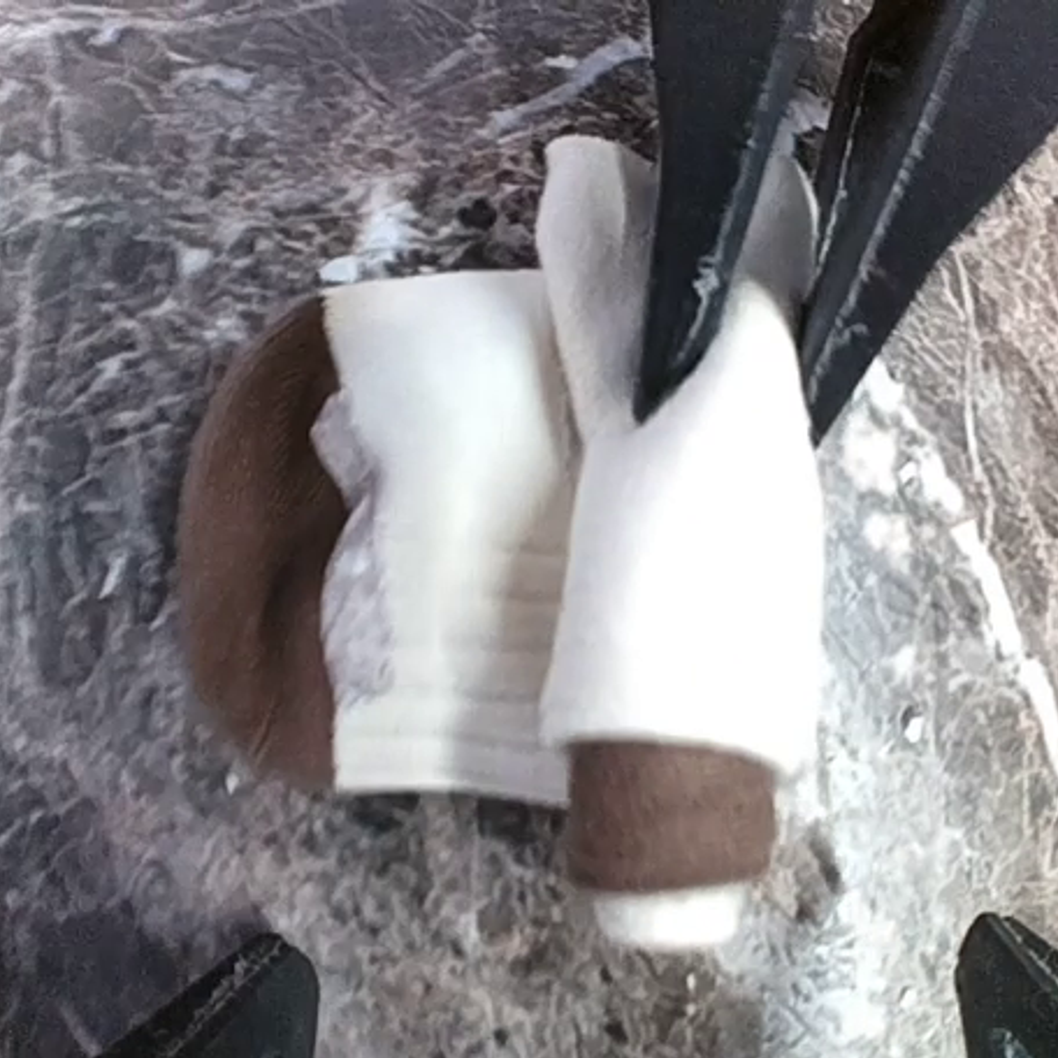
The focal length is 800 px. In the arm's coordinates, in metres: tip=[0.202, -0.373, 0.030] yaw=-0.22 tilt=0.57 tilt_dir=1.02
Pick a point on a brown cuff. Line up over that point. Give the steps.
Brown cuff: pixel (664, 817)
Spot straight below the gripper: (616, 940)
Offset right in the image ~ -0.003 m
Offset up in the image ~ 0.027 m
Image right, in the arm's axes = (cos(yaw), sin(yaw)) = (cos(-0.22), sin(-0.22)) = (0.976, -0.218)
Image up, in the arm's axes = (-sin(yaw), cos(yaw)) = (0.218, 0.976)
Move = offset right * image right + offset up * image up = -0.003 * (0.976, -0.218) + 0.027 * (0.218, 0.976) = (0.003, 0.027) m
Target = tip + move = (0.202, -0.373) + (0.003, 0.027) = (0.205, -0.346) m
Length of the move = sqrt(0.003**2 + 0.027**2) = 0.027 m
Lined up before the move (within 0.02 m)? 0.027 >= 0.02, so no
